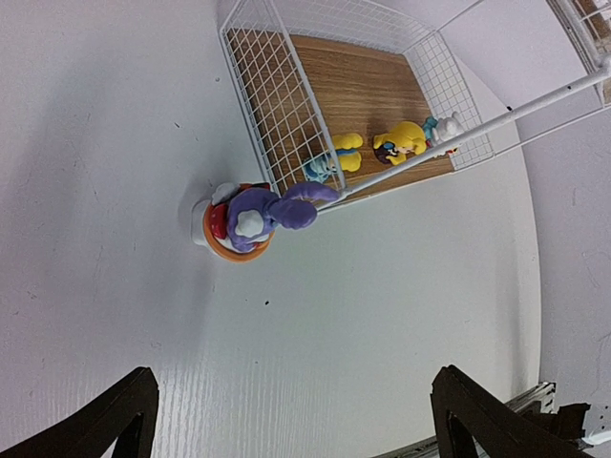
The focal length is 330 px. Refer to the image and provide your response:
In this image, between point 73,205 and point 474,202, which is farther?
point 474,202

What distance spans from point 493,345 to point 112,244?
0.52 m

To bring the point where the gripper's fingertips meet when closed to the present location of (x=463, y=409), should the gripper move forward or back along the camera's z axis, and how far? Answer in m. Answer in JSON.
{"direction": "back", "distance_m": 0.020}

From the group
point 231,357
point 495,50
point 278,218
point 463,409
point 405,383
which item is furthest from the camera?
point 495,50

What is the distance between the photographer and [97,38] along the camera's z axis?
8.25 inches

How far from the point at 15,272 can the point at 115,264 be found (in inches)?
2.82

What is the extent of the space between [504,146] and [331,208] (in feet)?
1.87

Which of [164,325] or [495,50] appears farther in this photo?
[495,50]

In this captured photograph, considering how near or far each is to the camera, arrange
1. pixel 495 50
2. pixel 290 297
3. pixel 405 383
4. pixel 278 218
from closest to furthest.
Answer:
pixel 278 218
pixel 290 297
pixel 405 383
pixel 495 50

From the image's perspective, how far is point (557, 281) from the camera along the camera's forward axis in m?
0.59

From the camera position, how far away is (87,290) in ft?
0.58

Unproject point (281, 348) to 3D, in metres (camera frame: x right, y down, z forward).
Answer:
(-0.012, 0.098, 0.243)

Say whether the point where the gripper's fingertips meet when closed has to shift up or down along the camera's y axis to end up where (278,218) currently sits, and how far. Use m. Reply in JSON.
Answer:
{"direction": "up", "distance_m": 0.055}

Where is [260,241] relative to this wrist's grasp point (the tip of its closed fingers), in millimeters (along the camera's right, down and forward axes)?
(-22, -41, 109)

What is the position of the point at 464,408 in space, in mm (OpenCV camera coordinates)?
(47, 52, 72)

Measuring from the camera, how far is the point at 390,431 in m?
0.28

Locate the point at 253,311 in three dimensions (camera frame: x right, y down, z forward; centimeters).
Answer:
(-3.2, 6.6, 23.8)

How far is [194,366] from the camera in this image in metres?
0.20

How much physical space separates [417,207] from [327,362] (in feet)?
0.70

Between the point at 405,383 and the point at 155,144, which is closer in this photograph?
the point at 155,144

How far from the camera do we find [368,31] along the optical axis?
404 mm

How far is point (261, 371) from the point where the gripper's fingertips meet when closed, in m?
0.15

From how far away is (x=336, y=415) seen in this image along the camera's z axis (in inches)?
10.03

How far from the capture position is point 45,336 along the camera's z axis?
0.16 metres

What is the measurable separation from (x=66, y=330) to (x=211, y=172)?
0.516 ft

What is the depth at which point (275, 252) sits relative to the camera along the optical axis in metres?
0.26

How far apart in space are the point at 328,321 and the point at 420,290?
0.13 meters
